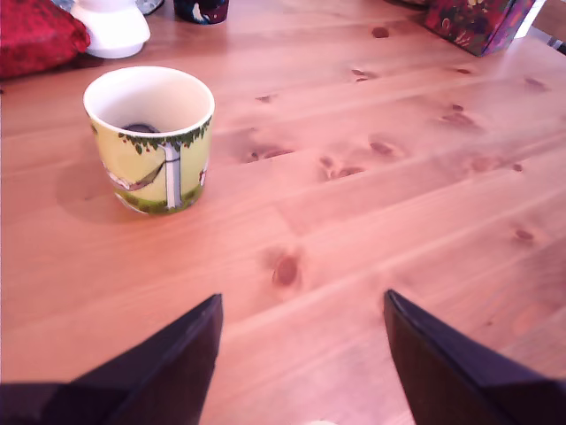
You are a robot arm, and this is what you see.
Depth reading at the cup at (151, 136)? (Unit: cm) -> The estimated depth of the cup at (151, 136) from the camera is 24.5 centimeters.
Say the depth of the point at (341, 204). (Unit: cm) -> The point at (341, 204) is at a depth of 34.9 centimeters.
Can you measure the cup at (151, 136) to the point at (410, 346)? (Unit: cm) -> The estimated distance from the point at (410, 346) to the cup at (151, 136) is 20.1 centimeters.
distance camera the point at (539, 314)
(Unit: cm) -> The picture puts the point at (539, 314) at a depth of 30.4 centimeters.
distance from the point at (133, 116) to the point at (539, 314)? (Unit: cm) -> The point at (539, 314) lies at a distance from the point at (133, 116) of about 34.2 centimeters.
